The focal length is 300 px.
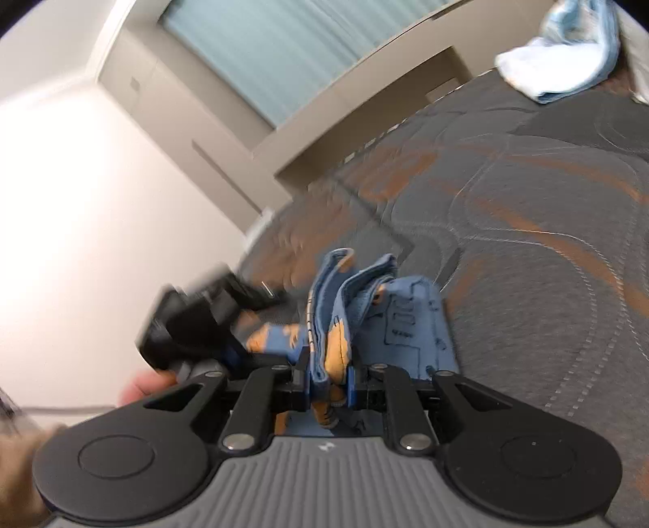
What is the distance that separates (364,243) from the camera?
20.97 inches

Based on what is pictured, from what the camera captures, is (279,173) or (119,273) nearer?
(119,273)

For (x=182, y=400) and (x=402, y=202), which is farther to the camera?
(x=402, y=202)

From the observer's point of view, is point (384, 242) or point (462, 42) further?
point (462, 42)

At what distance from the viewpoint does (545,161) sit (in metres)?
0.314

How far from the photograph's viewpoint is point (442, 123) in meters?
0.731

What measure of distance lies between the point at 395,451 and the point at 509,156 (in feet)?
1.617

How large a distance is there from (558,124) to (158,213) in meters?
2.108

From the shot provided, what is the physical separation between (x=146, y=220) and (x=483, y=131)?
1.927m

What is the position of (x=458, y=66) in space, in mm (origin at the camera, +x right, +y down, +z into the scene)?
(759, -1287, 1323)

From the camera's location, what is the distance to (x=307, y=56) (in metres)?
1.659

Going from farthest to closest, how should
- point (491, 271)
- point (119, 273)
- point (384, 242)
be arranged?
point (119, 273), point (384, 242), point (491, 271)

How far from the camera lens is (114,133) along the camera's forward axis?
1.577 meters

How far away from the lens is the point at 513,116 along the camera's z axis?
0.463m

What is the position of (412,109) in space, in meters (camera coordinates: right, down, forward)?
(0.576, -1.232, 1.824)

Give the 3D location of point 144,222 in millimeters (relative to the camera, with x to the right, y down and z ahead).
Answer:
(-1228, -390, 1652)

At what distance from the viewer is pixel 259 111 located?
2.011 meters

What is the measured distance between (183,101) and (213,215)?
0.898 m

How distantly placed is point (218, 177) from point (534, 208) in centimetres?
209.2

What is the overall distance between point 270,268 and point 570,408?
2.560 ft

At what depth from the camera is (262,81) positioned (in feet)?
6.035

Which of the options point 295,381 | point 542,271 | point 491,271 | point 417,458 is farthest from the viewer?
point 491,271

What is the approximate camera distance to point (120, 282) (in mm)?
1433
